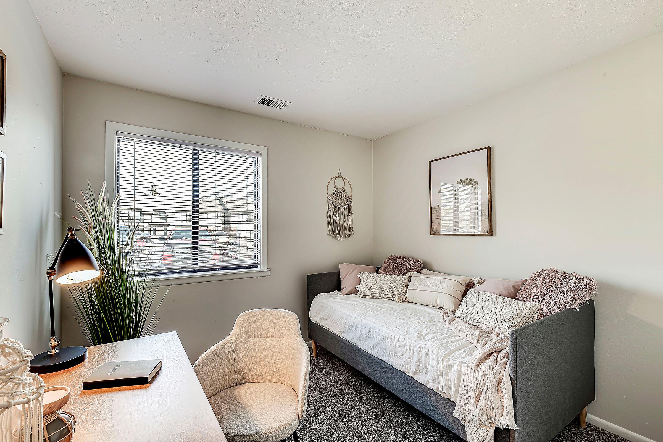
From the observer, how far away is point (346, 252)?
394 centimetres

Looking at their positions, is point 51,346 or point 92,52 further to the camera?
point 92,52

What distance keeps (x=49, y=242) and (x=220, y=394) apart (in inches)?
59.0

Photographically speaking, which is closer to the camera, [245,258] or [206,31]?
[206,31]

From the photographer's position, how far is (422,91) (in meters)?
2.73

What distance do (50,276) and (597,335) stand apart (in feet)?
10.8

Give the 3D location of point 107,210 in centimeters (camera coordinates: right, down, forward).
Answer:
(-146, -7, 209)

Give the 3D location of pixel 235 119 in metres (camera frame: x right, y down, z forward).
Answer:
(-0.95, -1.01, 3.19)

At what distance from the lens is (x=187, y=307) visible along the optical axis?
2.88m

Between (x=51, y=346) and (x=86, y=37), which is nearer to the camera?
(x=51, y=346)

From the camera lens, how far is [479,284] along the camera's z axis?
8.86ft

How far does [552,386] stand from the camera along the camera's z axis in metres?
1.80

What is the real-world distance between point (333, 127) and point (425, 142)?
1.04m

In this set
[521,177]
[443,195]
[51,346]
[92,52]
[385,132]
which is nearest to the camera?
[51,346]

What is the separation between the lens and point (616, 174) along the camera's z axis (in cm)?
213

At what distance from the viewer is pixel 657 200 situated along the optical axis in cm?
197

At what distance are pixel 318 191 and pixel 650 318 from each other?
2904mm

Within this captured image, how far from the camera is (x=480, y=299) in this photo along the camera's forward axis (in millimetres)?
2377

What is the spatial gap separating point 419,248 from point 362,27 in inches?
91.1

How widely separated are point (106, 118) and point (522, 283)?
351 centimetres

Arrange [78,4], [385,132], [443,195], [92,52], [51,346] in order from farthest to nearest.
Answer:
[385,132]
[443,195]
[92,52]
[78,4]
[51,346]

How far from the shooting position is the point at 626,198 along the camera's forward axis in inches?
82.2

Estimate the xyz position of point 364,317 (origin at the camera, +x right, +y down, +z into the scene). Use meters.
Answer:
(0.27, 0.79, 2.64)
